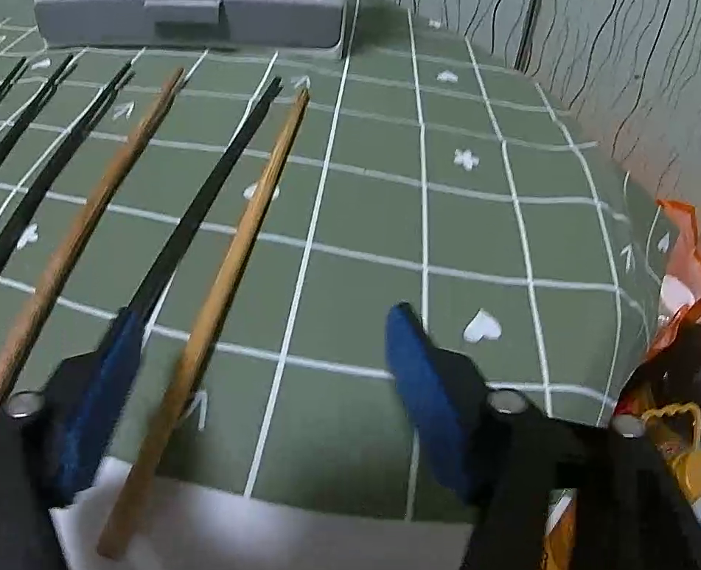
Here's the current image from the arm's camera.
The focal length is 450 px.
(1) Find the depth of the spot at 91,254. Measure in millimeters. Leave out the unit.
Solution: 160
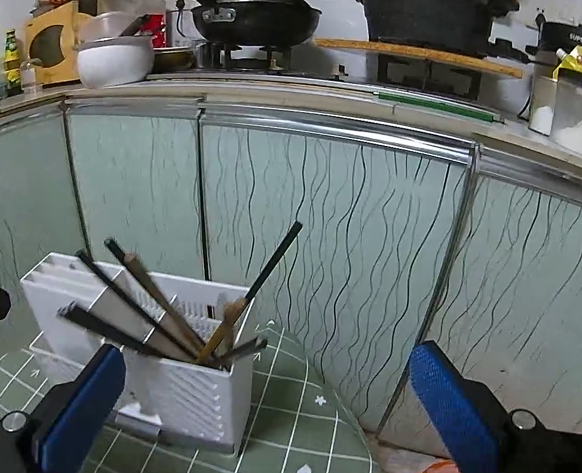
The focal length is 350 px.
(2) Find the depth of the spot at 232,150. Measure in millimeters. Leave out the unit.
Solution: 582
